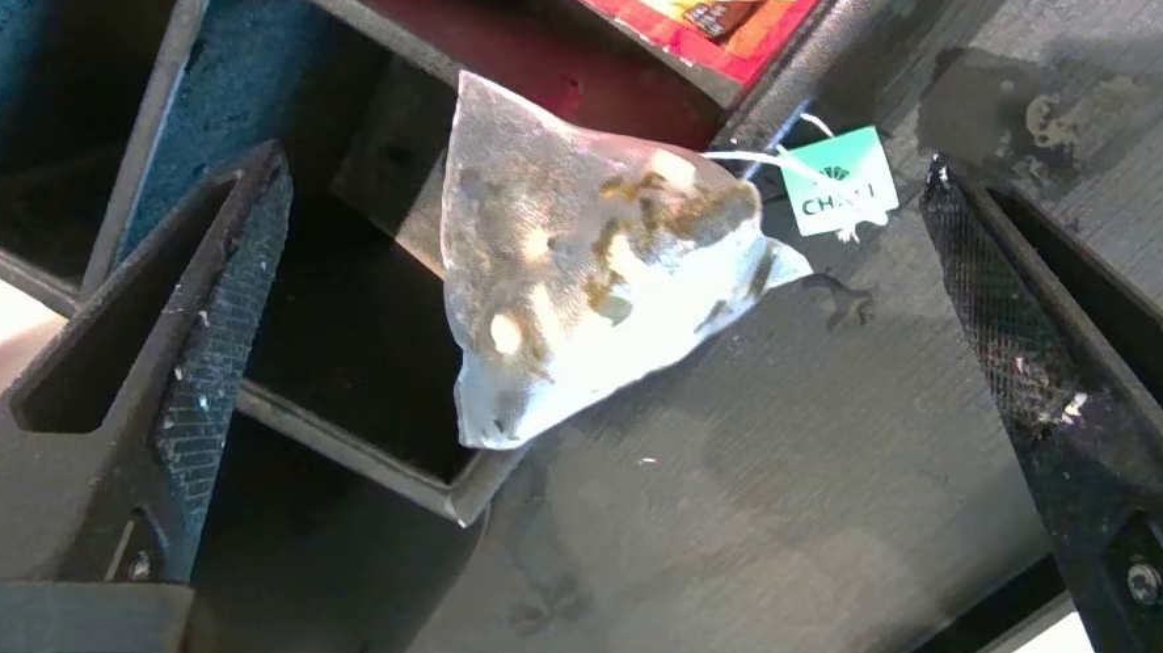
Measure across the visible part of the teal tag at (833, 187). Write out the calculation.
Physical span ≈ 2.0 cm
Endpoints: (791, 201), (889, 171)
Apparent span = √((889 - 791)² + (201 - 171)²) = 102 px
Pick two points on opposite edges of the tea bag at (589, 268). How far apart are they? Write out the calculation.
Physical span ≈ 4.5 cm
Endpoints: (491, 83), (646, 374)
Apparent span = √((646 - 491)² + (374 - 83)²) = 330 px
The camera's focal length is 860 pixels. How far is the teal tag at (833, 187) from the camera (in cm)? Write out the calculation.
Depth = focal length × physical span / apparent span = 860 × 2.0 / 102 = 16.9 cm
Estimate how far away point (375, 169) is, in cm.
20.6
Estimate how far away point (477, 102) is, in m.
0.121
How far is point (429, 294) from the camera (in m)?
0.204
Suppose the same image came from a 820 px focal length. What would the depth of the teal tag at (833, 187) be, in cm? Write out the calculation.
Depth = focal length × physical span / apparent span = 820 × 2.0 / 102 = 16.1 cm
